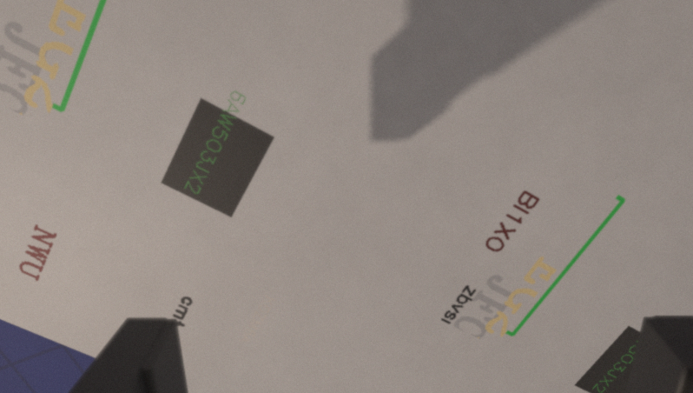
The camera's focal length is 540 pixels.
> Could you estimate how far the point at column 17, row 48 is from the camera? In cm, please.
14.3 centimetres
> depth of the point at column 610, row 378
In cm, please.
18.8 centimetres
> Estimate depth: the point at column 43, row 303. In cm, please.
17.3 centimetres
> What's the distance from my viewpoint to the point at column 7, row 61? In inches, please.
5.7 inches
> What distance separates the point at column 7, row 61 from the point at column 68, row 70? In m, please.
0.016 metres
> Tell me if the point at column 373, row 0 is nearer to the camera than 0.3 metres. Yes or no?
yes
